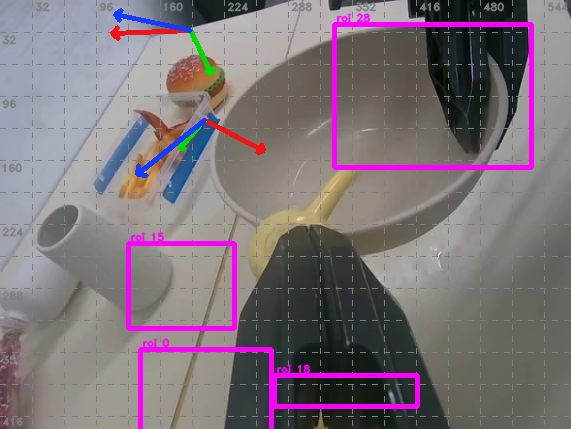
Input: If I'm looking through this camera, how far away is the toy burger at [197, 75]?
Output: about 54.3 centimetres
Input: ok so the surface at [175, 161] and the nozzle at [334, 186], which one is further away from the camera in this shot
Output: the surface at [175, 161]
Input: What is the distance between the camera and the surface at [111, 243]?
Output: about 35.0 centimetres
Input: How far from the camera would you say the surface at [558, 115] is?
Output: about 33.7 centimetres
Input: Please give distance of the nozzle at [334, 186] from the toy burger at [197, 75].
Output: about 48.2 centimetres
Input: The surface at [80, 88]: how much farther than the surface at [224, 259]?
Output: about 31.2 centimetres
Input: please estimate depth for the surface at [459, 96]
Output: about 12.9 centimetres
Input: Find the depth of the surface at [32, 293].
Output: about 39.9 centimetres
